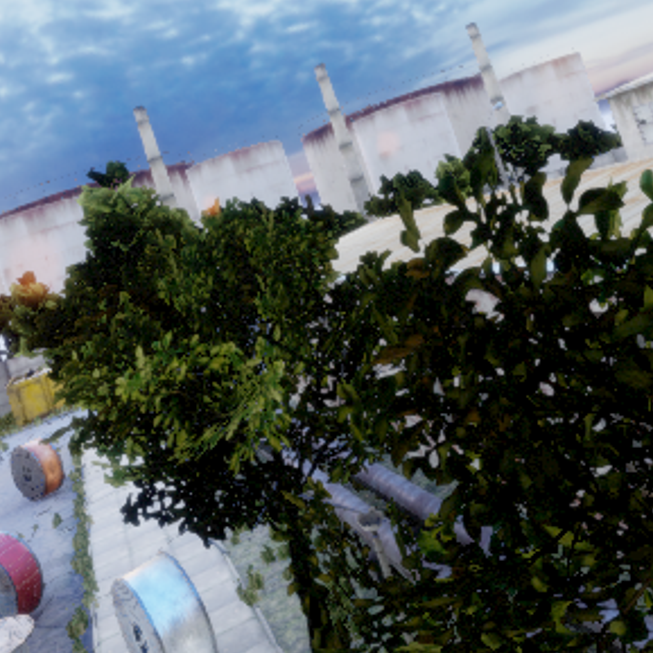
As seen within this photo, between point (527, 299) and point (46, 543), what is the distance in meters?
23.7

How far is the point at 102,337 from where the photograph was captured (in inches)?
453

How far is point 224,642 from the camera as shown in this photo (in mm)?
14704

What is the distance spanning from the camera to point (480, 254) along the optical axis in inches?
586

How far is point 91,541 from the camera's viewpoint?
72.9 ft

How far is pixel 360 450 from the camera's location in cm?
1074

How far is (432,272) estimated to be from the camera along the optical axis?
260cm

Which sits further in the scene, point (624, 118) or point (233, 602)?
point (624, 118)

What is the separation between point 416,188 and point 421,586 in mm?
64111

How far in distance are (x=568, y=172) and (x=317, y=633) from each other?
9.71 ft

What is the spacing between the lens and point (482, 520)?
270 cm

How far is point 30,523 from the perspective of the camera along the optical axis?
25843 millimetres

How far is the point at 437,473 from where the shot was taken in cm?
289

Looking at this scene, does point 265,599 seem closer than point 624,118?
Yes

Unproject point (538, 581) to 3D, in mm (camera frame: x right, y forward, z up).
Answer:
(626, 2412, -724)

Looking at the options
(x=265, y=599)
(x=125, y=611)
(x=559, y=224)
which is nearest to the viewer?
(x=559, y=224)

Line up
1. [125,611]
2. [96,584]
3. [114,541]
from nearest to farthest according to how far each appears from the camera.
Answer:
1. [125,611]
2. [96,584]
3. [114,541]

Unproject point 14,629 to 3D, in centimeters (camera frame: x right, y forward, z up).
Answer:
(-638, 1590, -589)

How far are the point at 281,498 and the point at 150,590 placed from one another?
13.6 feet

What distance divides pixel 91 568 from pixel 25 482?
9800 mm

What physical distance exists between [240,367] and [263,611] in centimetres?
754

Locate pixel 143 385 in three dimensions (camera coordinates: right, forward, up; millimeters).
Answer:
(-2173, 8713, -608)

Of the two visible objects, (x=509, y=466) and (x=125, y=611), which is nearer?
(x=509, y=466)
